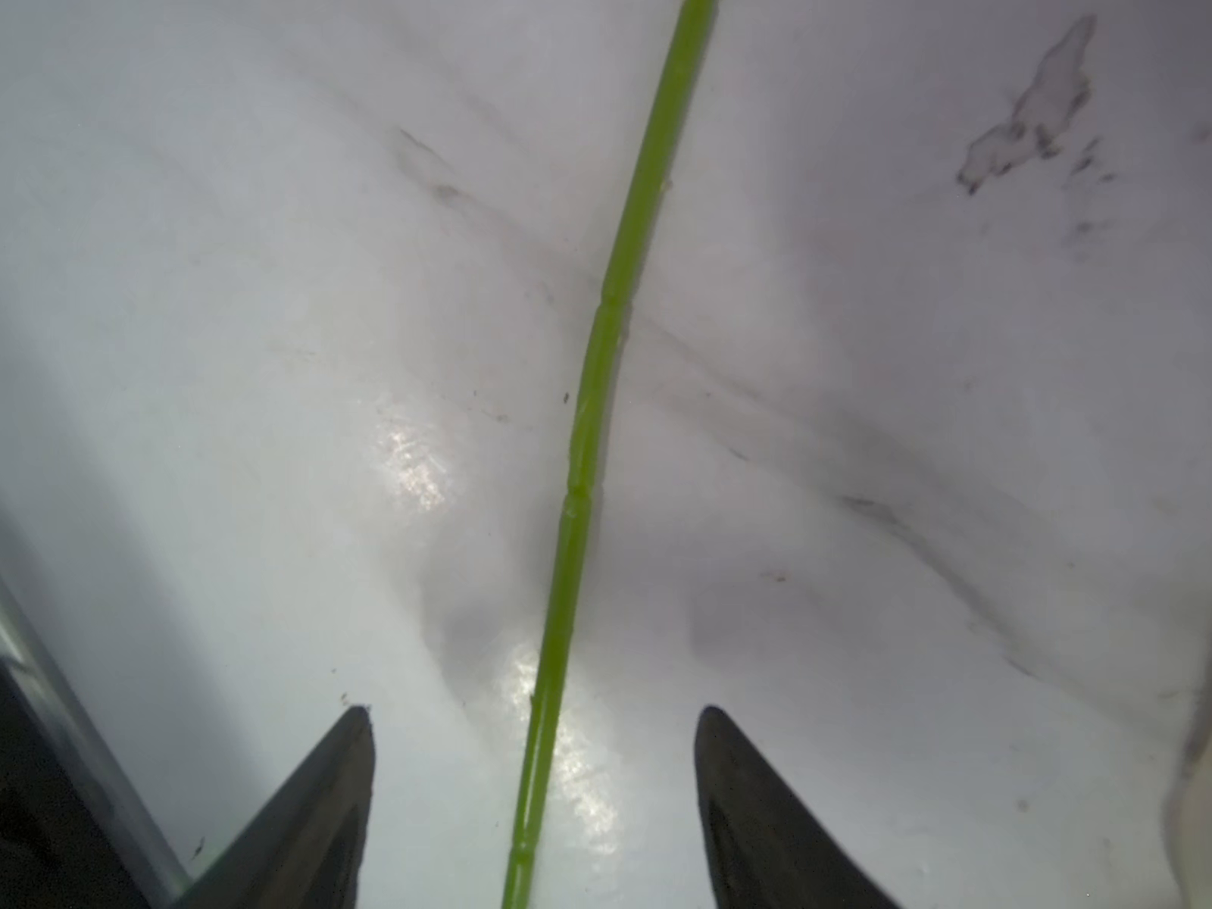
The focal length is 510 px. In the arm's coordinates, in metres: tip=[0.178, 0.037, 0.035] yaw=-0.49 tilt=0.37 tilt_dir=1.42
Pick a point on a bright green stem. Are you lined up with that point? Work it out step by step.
Bright green stem: pixel (588, 395)
Where the gripper would land: (545, 684)
Error right in the image ≈ 0.008 m
Error up in the image ≈ 0.059 m
Image right, in the arm's axes = (cos(yaw), sin(yaw)) = (cos(-0.49), sin(-0.49)) = (0.882, -0.471)
Image up, in the arm's axes = (-sin(yaw), cos(yaw)) = (0.471, 0.882)
Move = error right × image right + error up × image up = 0.008 × (0.882, -0.471) + 0.059 × (0.471, 0.882) = (0.035, 0.048) m
Goal = tip + move = (0.178, 0.037) + (0.035, 0.048) = (0.213, 0.085) m
Distance to move = √(0.035² + 0.048²) = 0.059 m
Lined up (within 0.02 m)? 0.059 ≥ 0.02, so no
